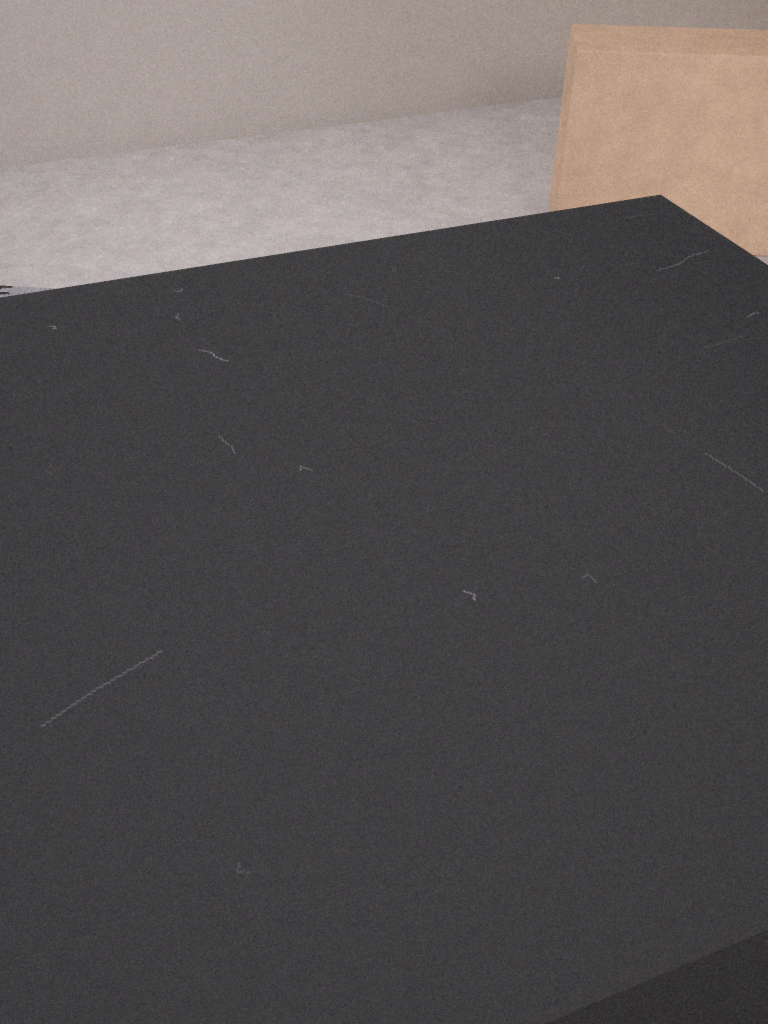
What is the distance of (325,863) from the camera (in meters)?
0.12

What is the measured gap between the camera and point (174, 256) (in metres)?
2.19

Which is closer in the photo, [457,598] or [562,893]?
[562,893]

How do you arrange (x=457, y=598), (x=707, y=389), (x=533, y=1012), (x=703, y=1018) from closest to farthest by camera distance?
(x=533, y=1012)
(x=703, y=1018)
(x=457, y=598)
(x=707, y=389)

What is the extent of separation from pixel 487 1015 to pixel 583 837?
2.6 cm

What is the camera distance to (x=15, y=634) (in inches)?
5.69

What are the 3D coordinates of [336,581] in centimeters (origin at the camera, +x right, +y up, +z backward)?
(-0.8, -1.1, -15.4)

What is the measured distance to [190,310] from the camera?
22.2cm

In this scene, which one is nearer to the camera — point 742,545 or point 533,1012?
point 533,1012

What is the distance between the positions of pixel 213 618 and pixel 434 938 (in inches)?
2.36

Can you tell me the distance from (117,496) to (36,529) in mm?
15

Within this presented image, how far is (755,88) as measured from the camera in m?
1.98

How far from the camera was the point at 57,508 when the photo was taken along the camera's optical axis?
0.17 meters

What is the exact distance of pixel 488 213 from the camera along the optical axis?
239.3 cm

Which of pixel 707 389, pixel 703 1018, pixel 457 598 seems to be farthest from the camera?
pixel 707 389

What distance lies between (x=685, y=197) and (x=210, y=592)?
223.4 centimetres

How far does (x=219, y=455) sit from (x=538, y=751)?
85mm

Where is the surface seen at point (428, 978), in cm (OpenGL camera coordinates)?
(0.5, -5.2, -10.6)

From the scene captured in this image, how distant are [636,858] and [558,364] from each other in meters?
0.12

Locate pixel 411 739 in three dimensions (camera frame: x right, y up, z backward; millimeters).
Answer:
(4, -32, -130)

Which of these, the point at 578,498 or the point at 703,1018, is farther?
the point at 578,498

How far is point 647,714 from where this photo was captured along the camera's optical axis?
13.4 cm

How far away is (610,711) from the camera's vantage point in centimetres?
13.4
